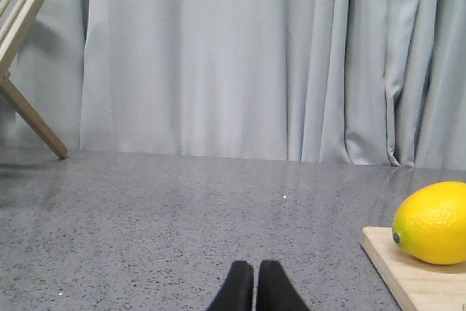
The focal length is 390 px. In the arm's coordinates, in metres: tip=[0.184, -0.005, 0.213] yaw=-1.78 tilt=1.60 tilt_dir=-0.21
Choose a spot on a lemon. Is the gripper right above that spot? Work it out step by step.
Lemon: pixel (446, 222)
Spot straight below the gripper: below the picture
Offset right in the picture ≈ 0.151 m
Offset up in the picture ≈ 0.175 m
Picture right, in the arm's axes = (cos(yaw), sin(yaw)) = (cos(-1.78), sin(-1.78)) = (-0.208, -0.978)
Picture up, in the arm's axes = (-sin(yaw), cos(yaw)) = (0.978, -0.208)
Move = offset right · picture right + offset up · picture up = 0.151 · (-0.208, -0.978) + 0.175 · (0.978, -0.208) = (0.140, -0.184) m
Target = tip + move = (0.184, -0.005) + (0.140, -0.184) = (0.324, -0.189) m
Length of the move = √(0.140² + (-0.184)²) = 0.231 m
Lined up (within 0.02 m)? 0.231 ≥ 0.02, so no
